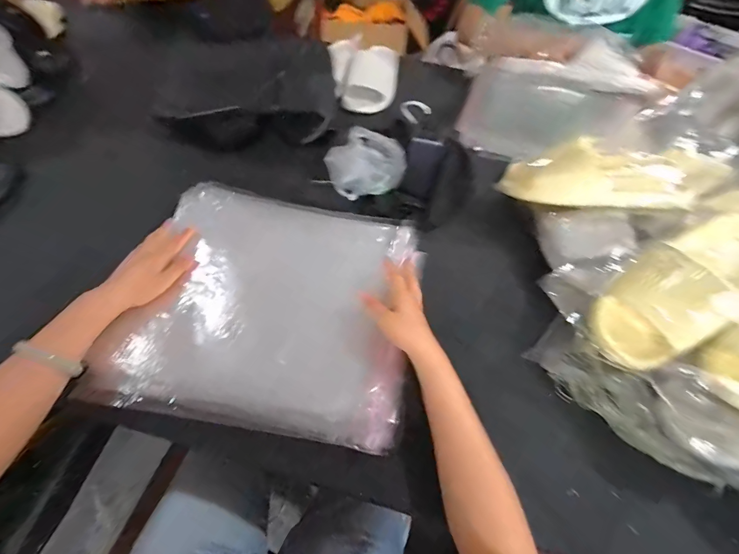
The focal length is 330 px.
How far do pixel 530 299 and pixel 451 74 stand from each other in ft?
2.024

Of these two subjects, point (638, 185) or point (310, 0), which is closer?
point (638, 185)

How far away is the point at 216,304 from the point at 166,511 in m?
0.318

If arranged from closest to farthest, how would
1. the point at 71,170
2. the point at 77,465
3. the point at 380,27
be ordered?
the point at 71,170 < the point at 77,465 < the point at 380,27

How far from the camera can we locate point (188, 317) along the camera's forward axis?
1.490 ft

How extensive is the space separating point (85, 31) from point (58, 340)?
752 mm

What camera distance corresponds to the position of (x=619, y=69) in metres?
0.602

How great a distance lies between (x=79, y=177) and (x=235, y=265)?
42.3cm

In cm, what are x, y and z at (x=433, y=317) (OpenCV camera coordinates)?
(10.8, 6.9, 55.6)

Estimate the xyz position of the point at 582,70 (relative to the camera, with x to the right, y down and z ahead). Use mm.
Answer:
(397, -386, 619)

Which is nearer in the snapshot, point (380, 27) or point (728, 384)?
point (728, 384)

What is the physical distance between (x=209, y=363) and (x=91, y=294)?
0.589 ft

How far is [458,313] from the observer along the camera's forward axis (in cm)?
54.1

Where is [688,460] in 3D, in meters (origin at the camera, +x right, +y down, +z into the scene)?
(0.336, 0.193, 0.349)

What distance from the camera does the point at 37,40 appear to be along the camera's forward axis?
717 millimetres

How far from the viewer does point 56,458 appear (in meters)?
0.651

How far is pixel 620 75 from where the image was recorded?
608 mm

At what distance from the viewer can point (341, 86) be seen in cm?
75.0

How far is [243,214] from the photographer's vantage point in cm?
54.8

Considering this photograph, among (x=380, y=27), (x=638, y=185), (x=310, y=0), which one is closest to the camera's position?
(x=638, y=185)

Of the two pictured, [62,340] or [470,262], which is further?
[470,262]

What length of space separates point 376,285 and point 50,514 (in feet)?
2.750

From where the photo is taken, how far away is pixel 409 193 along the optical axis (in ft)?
1.919
